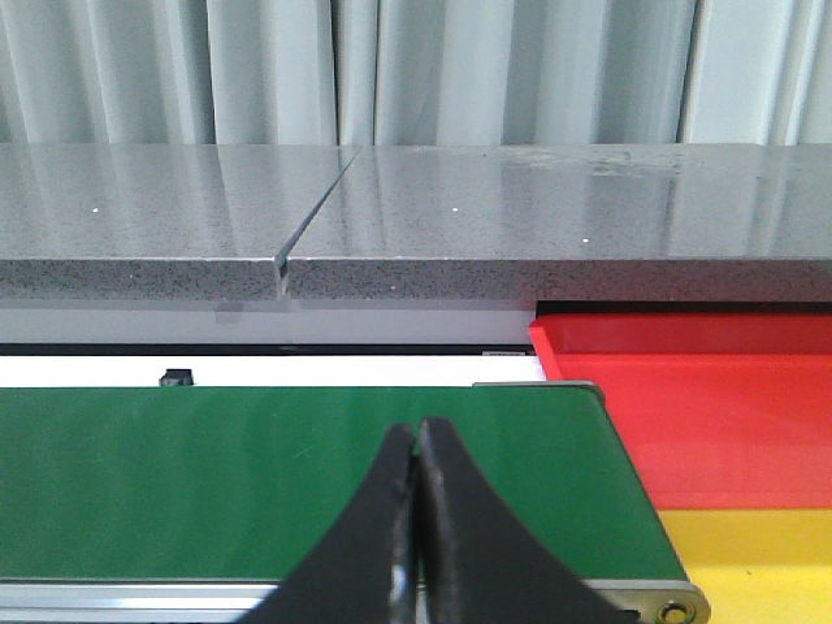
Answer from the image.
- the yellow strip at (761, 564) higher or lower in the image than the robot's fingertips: lower
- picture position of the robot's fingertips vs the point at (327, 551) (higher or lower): higher
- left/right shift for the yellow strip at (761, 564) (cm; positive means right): 18.2
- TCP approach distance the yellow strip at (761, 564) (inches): 6.9
